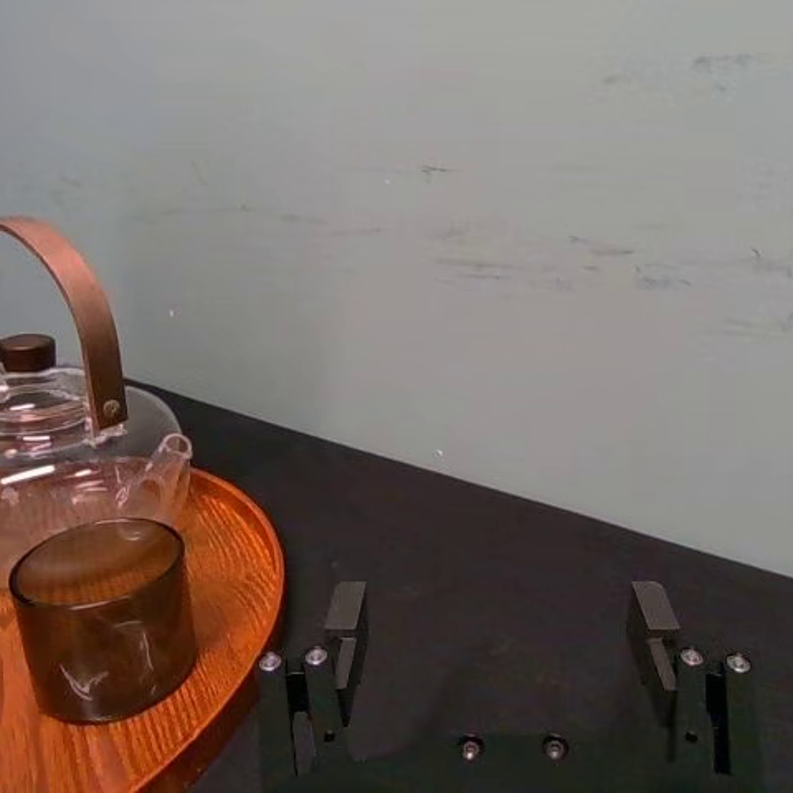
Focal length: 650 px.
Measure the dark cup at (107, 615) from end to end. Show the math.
Actual size ≈ 8.7 cm
Edges: (87, 524), (129, 714)
Size in pixels = √((129 - 87)² + (714 - 524)²) = 195 px
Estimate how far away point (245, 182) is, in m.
0.518
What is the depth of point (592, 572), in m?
0.386
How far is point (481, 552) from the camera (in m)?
0.401
